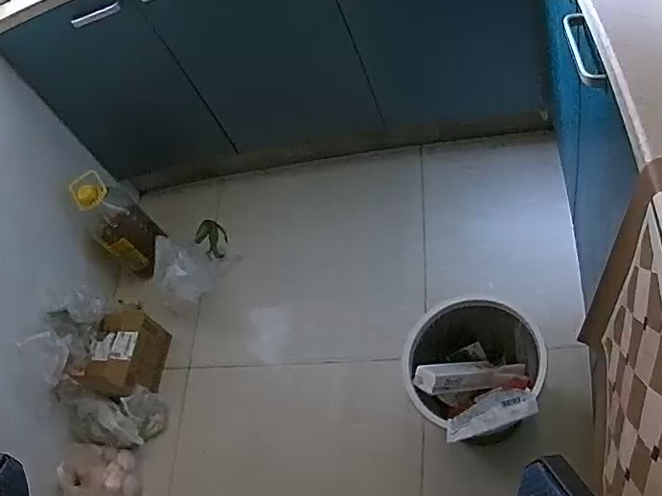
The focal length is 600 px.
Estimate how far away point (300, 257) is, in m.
1.476
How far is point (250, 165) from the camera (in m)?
1.635
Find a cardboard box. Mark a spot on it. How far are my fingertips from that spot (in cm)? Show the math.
Where the fingertips would meet: at (280, 450), depth: about 12.9 cm
Cardboard box: at (129, 355), depth: about 136.2 cm
Ahead = object depth - fingertip depth = 136.2 - 12.9 = 123.3 cm
Right of the fingertips: about -34.2 cm
Down from the fingertips: about 12.5 cm
Total distance = sqrt(ahead^2 + right^2 + down^2) = sqrt(123.3^2 + (-34.2)^2 + 12.5^2) = 128.6 cm
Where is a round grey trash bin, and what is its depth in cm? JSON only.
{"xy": [465, 320], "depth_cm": 102.0}
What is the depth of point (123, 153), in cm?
161.2
